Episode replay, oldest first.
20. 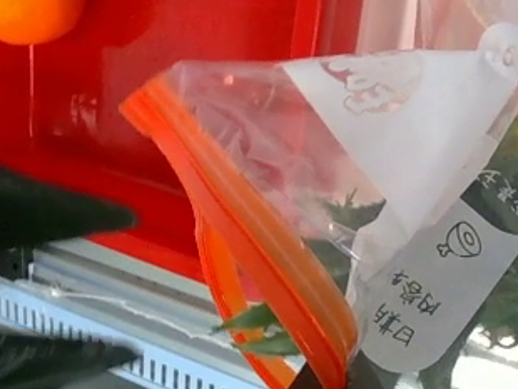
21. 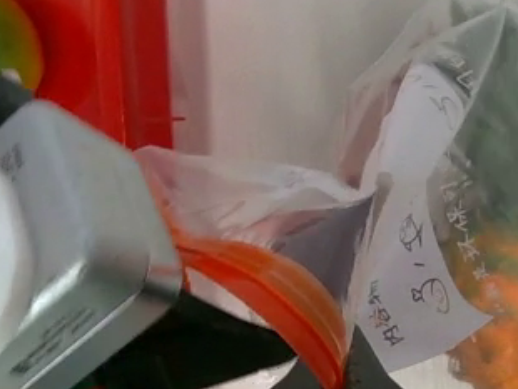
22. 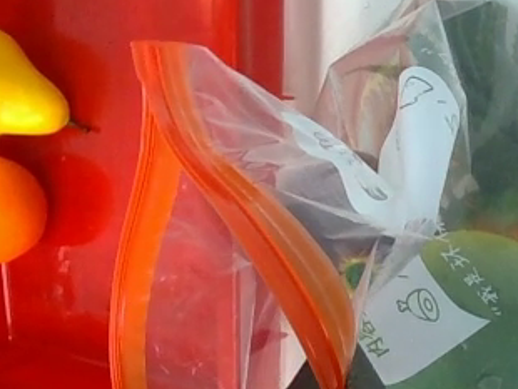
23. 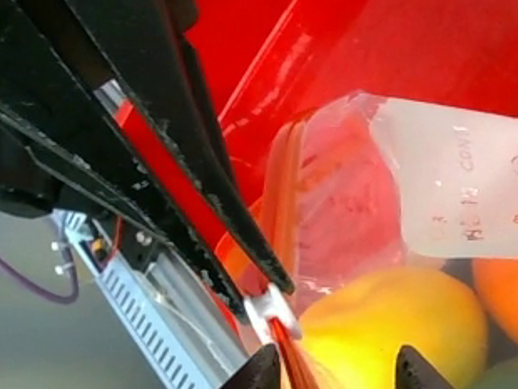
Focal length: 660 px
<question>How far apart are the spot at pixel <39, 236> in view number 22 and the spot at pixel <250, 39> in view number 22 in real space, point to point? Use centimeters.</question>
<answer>24.2</answer>
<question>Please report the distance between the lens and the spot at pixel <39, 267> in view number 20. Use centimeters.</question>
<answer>54.9</answer>
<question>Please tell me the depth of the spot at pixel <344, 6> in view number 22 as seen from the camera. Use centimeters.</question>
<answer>37.8</answer>
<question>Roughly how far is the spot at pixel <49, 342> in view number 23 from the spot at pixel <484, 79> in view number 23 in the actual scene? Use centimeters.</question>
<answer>52.3</answer>
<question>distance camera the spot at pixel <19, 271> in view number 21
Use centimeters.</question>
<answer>11.7</answer>
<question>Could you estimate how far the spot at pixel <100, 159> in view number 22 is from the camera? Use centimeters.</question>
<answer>47.4</answer>
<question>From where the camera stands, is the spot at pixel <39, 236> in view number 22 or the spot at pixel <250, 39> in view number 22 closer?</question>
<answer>spot at pixel <250, 39> in view number 22</answer>
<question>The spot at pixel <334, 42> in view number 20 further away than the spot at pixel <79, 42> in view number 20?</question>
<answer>no</answer>
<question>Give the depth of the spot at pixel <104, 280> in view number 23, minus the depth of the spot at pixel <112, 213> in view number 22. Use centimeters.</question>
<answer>16.9</answer>
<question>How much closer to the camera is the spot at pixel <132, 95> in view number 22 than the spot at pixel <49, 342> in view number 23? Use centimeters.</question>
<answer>24.7</answer>
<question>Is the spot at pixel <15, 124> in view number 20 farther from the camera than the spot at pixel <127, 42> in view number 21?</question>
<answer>yes</answer>
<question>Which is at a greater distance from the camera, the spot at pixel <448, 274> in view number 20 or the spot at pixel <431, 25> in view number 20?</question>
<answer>spot at pixel <431, 25> in view number 20</answer>
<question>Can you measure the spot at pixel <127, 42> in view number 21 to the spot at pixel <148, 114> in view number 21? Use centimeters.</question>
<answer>3.8</answer>
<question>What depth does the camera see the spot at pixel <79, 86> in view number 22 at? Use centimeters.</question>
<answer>47.9</answer>
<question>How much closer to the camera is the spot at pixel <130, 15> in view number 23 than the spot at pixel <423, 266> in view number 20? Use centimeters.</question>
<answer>7.0</answer>
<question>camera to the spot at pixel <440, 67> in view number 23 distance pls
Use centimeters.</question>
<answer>42.5</answer>
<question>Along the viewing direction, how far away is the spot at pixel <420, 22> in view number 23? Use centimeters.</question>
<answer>44.2</answer>
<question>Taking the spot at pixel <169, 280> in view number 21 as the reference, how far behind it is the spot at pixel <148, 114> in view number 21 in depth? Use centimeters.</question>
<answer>23.2</answer>
